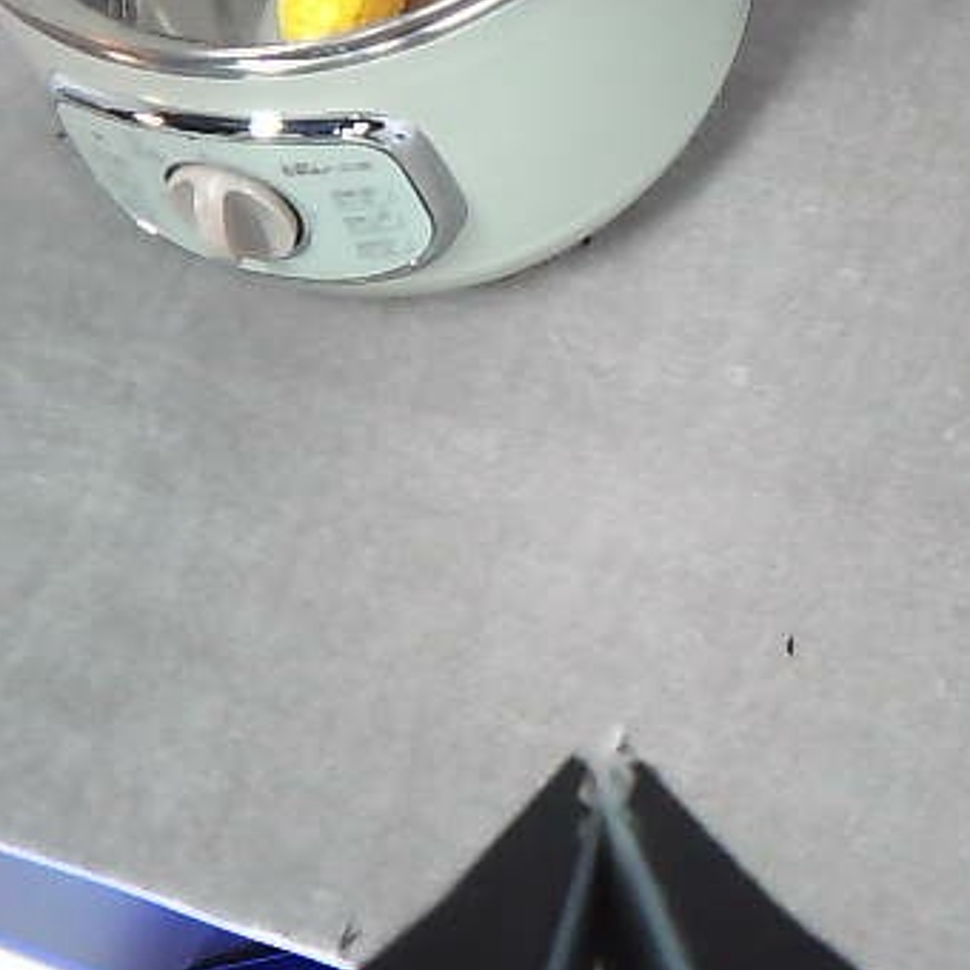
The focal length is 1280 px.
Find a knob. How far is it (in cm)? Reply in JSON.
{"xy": [241, 221], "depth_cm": 37.6}
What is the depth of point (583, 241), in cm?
46.1
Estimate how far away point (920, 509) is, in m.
0.413
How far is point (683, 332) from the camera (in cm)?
44.4
